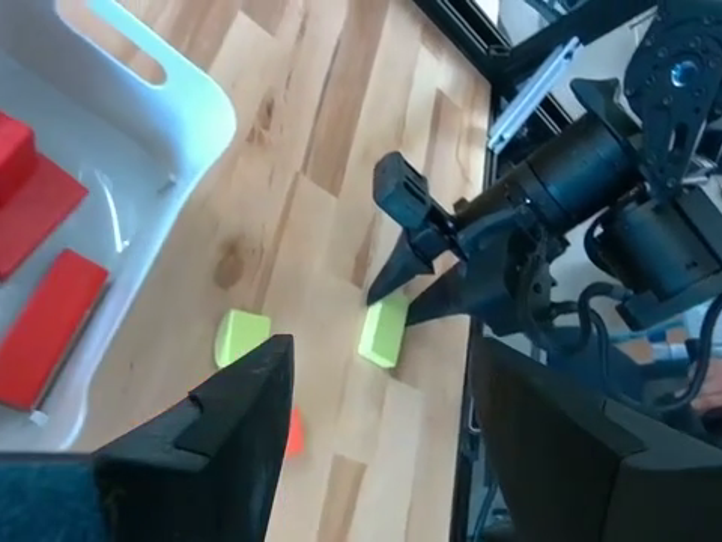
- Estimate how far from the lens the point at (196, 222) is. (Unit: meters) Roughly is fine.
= 0.31
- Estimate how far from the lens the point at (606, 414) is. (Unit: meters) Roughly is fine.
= 0.07
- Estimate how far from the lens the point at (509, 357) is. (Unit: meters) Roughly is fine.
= 0.09
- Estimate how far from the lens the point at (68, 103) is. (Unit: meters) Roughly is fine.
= 0.27
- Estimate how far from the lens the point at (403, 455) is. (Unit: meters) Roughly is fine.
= 0.38
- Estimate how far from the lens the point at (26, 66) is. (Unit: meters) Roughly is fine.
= 0.26
